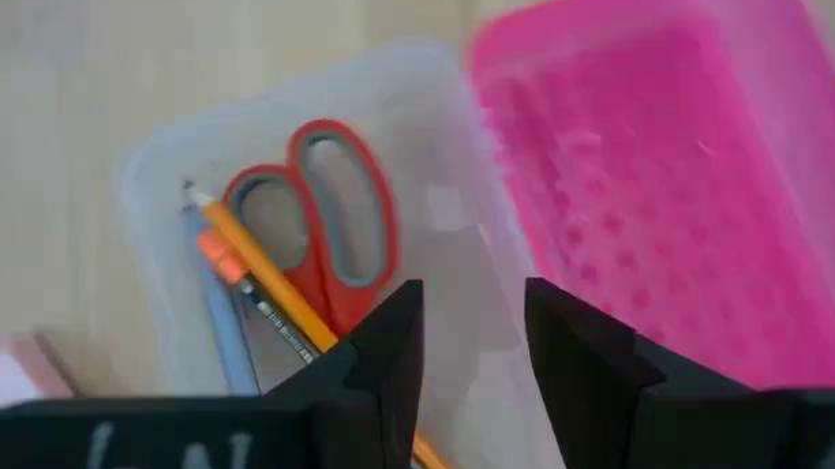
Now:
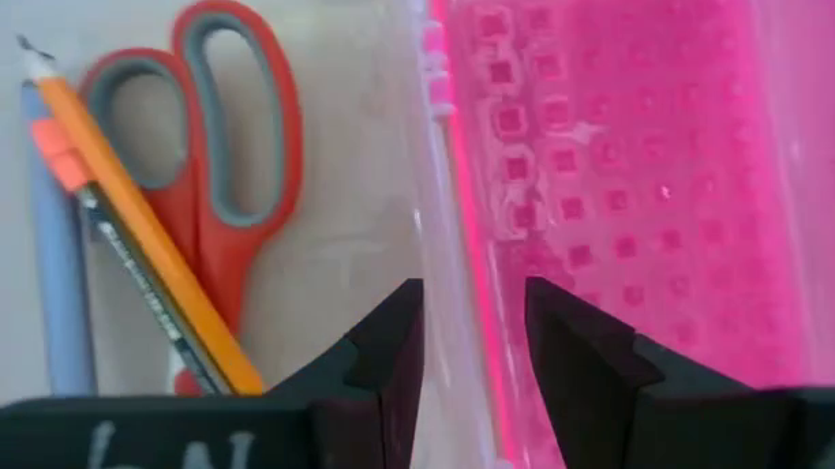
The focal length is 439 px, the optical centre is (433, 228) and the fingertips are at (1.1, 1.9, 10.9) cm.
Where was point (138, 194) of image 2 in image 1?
[281, 274]
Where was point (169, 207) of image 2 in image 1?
[304, 281]
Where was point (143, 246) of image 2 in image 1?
[290, 313]
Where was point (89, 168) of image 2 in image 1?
[244, 262]
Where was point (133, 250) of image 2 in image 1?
[283, 318]
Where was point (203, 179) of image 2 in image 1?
[325, 255]
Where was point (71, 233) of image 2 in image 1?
[234, 314]
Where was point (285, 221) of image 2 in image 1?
[390, 279]
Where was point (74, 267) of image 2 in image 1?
[241, 341]
